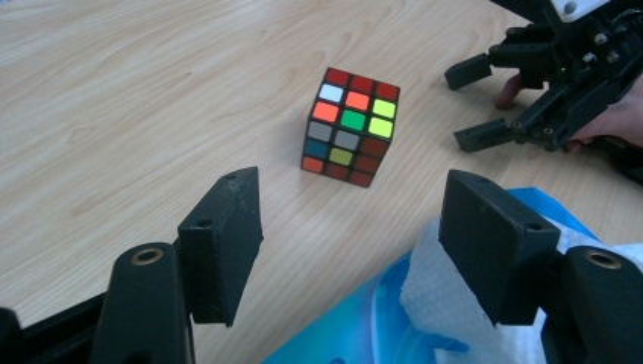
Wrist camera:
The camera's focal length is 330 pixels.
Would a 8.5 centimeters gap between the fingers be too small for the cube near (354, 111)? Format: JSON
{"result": false}
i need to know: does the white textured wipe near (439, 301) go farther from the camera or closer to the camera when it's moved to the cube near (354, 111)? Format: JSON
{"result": "farther"}
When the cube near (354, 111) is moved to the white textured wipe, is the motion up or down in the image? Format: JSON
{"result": "down"}
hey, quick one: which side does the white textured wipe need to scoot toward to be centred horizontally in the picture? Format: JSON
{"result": "left"}
